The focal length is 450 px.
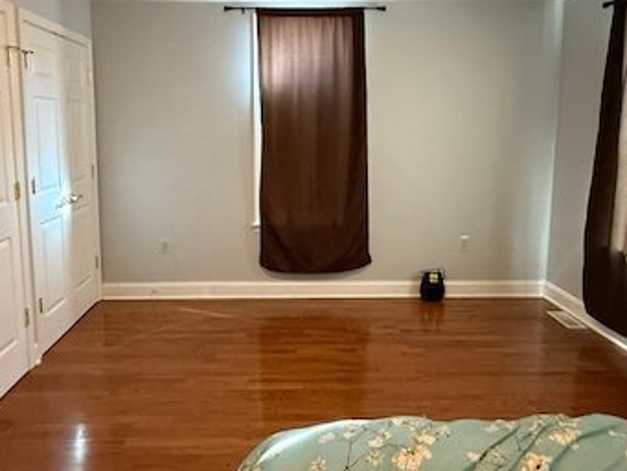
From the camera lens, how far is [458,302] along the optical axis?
4.03m

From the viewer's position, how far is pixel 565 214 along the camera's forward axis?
381cm

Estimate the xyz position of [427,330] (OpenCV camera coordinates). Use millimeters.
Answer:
(820, 660, 3506)

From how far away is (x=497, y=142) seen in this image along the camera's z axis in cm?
388

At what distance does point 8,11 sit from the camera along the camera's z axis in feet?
7.45

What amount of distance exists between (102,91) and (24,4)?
1071 millimetres

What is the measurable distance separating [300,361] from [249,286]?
3.84ft

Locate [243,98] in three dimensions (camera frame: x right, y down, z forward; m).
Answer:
(-0.59, -1.16, 3.63)

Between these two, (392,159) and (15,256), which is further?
(392,159)

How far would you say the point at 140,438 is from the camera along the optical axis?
226 cm

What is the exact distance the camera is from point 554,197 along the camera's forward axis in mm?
3952

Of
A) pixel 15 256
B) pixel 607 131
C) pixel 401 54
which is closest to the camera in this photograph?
pixel 15 256

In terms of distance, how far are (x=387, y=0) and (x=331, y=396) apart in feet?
9.73

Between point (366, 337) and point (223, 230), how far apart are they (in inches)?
58.1

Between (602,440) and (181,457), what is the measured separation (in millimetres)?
1657

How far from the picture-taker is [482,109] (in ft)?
12.5

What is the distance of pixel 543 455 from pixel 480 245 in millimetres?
2997

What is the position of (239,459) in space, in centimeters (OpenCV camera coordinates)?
(-34, 98, 215)

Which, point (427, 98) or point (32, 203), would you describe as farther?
point (427, 98)

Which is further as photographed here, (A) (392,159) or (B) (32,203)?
(A) (392,159)

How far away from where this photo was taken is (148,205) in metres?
3.77

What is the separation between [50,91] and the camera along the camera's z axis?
280cm

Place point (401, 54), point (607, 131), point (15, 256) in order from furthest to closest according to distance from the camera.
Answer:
point (401, 54), point (607, 131), point (15, 256)
